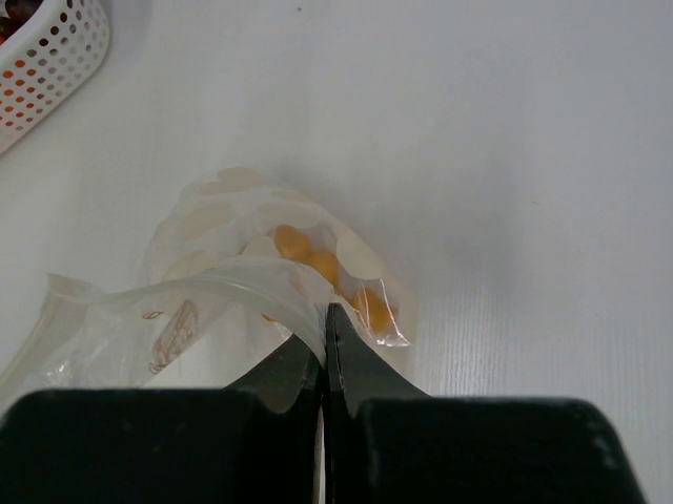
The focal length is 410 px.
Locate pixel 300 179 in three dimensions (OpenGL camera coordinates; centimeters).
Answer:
(-2.9, 6.2, -33.6)

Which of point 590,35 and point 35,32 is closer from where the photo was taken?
point 35,32

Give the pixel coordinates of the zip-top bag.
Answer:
(211,225)

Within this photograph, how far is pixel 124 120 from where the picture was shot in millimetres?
356

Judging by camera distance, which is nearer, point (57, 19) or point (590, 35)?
point (57, 19)

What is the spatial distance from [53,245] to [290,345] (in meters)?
0.336

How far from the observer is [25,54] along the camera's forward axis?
0.953 feet

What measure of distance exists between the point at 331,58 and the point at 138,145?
0.596 ft

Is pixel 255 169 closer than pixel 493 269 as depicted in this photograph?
No

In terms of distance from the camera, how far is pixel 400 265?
0.321 m

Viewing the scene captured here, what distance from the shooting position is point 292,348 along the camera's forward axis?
102 mm

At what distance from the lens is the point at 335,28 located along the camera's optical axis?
1.152ft

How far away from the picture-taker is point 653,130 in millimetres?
319

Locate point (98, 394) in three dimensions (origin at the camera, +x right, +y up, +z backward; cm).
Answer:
(-1.9, -1.1, -3.3)

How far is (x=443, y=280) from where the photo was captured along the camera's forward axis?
0.317 m

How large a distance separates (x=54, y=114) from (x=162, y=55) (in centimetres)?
11.0

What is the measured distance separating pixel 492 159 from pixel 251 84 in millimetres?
210

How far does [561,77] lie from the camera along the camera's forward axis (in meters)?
0.330
